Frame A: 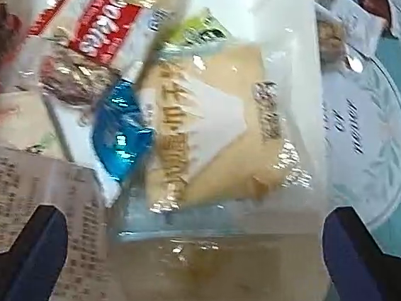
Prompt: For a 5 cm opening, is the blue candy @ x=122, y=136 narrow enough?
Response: Yes.

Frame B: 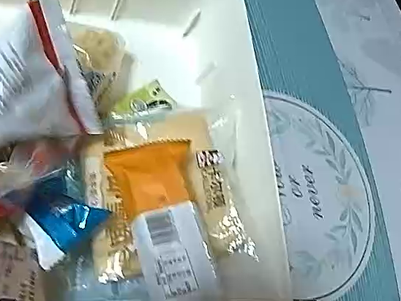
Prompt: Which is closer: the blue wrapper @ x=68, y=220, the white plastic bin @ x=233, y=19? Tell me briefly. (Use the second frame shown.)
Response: The blue wrapper, I think.

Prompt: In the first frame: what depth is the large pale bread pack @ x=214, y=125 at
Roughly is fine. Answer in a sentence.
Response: It's 27 cm away.

